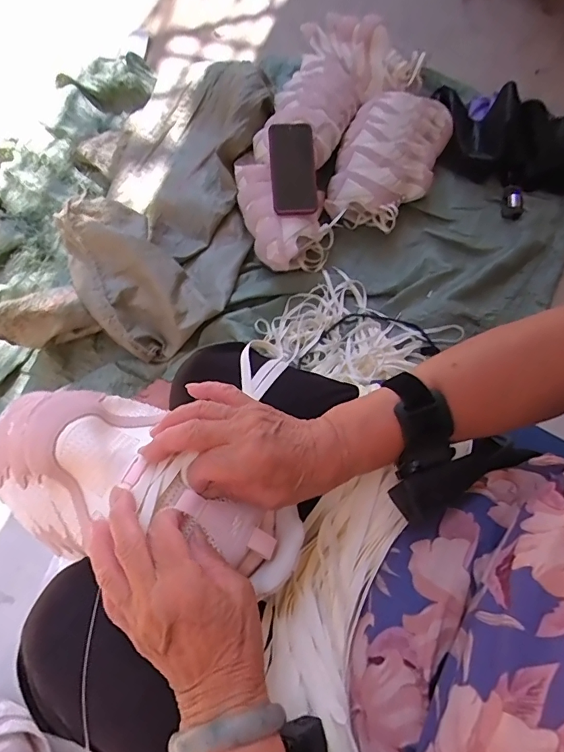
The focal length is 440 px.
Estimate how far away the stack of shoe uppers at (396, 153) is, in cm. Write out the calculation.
Edges: (410, 93), (354, 228)
Actual size ≈ 31.6 cm
Apparent size = √((410 - 354)² + (228 - 93)²) = 146 px
Depth = focal length × actual size / apparent size = 440 × 31.6 / 146 = 95.2 cm
